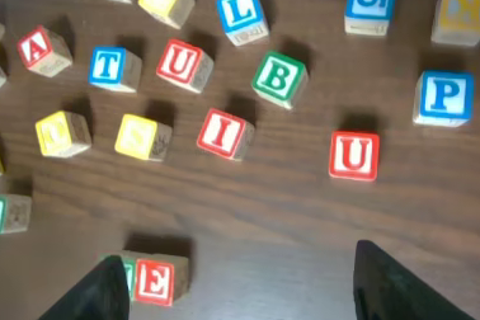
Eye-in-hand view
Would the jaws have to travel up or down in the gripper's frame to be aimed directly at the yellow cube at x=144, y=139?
down
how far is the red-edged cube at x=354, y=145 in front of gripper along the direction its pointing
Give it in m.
around 0.174 metres
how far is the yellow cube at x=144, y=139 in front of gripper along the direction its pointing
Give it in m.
around 0.214 metres
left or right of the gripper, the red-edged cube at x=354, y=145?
right
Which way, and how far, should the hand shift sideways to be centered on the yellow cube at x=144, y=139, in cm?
6.6 centimetres left
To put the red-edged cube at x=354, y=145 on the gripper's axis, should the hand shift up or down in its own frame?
down
